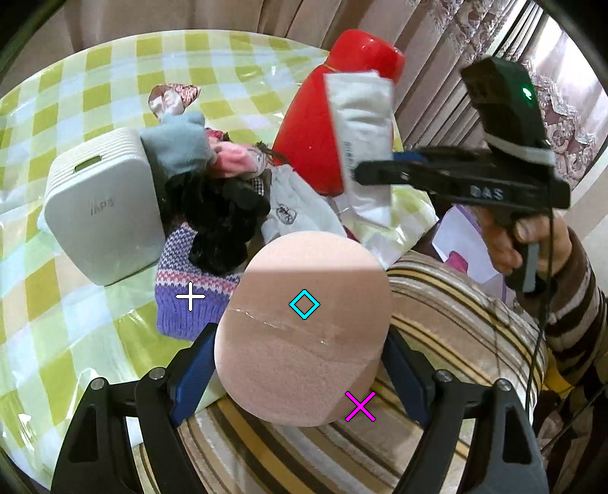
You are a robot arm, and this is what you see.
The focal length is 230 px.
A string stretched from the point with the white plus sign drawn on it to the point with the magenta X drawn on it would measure 0.151 meters.
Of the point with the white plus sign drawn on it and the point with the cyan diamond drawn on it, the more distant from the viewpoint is the point with the white plus sign drawn on it.
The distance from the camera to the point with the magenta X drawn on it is 0.138 meters.
